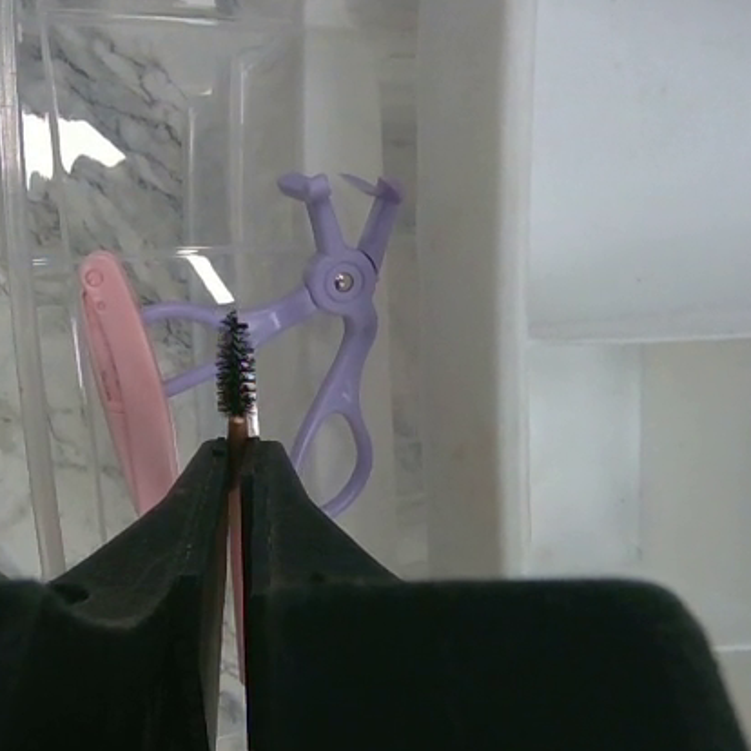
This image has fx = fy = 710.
<question>If the box drawn around the purple curler is expanded until it covers the pink tube too, which vertical edge of the box stays where it was, the left or right one?
1: left 2: right</question>
<answer>2</answer>
<question>Shove the pink tube away from the purple curler: does it go left or right in this picture?
1: right 2: left</question>
<answer>2</answer>
